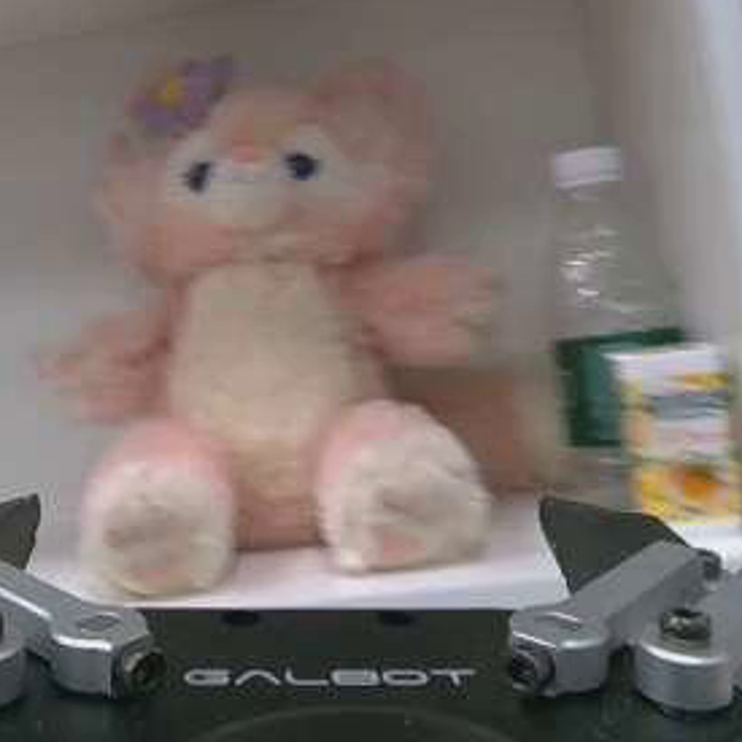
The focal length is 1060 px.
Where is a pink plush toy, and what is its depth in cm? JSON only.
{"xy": [268, 435], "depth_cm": 52.6}
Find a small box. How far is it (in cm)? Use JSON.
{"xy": [675, 389], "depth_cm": 44.5}
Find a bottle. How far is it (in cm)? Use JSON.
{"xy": [611, 287], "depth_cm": 51.6}
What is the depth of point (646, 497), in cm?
45.0
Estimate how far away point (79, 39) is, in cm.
70.4
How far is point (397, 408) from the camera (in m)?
0.507
